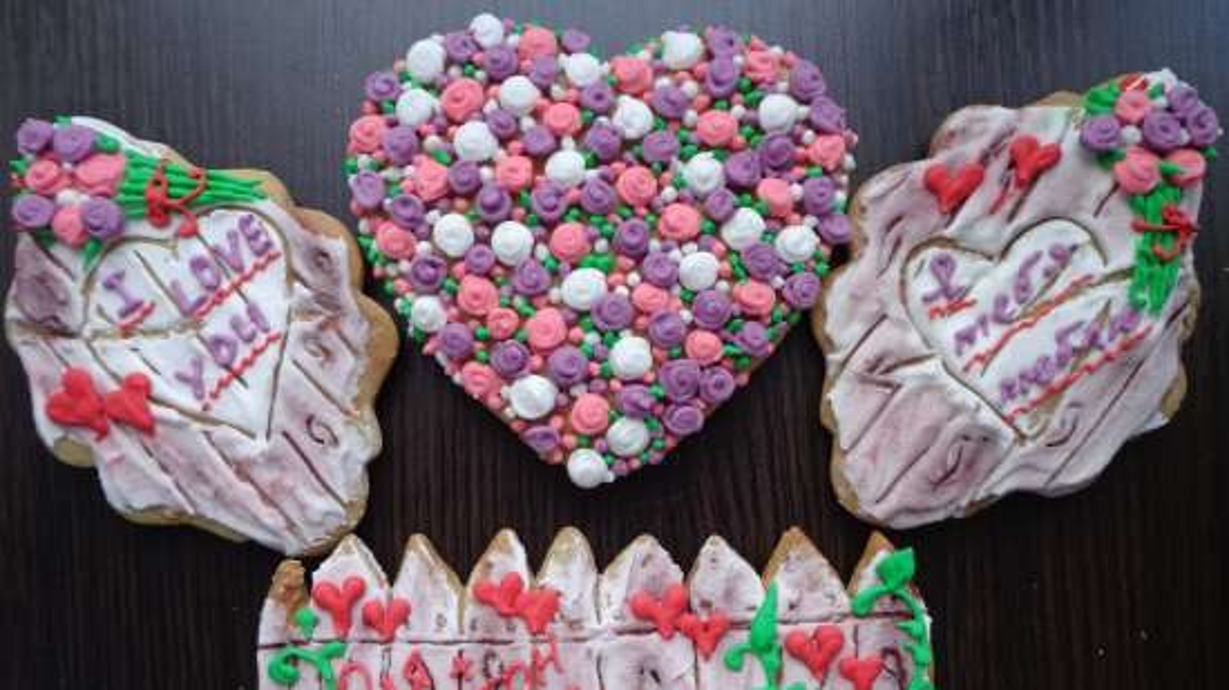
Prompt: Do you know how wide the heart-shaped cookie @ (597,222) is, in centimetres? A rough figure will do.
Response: Approximately 11 cm.

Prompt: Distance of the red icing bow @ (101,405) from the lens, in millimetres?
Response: Approximately 282 mm.

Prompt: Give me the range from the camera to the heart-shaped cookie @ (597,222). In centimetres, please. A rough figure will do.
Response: Approximately 29 cm.

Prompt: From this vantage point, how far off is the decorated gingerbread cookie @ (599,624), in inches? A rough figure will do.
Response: Approximately 11 in.

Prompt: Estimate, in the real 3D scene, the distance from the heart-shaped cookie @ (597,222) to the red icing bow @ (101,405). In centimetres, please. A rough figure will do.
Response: Approximately 11 cm.

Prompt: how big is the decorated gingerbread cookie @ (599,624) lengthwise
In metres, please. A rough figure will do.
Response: Approximately 0.15 m.

